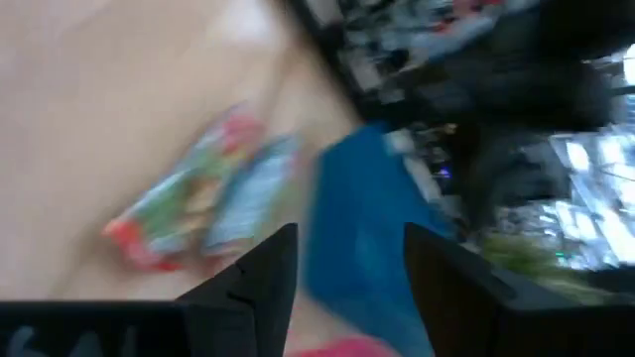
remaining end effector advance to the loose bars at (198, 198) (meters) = 0.065
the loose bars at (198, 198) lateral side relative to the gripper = left
